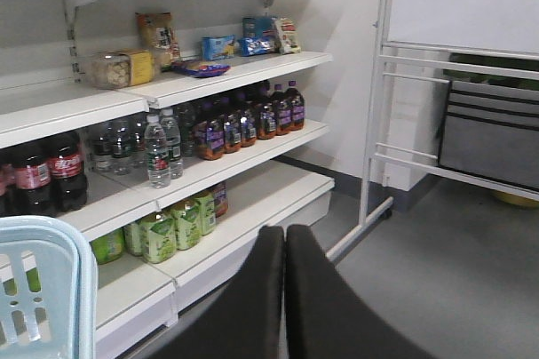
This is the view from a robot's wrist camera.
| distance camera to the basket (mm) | 331 |
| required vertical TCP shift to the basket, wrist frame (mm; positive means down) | +131 |
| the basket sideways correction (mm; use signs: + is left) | +172 |
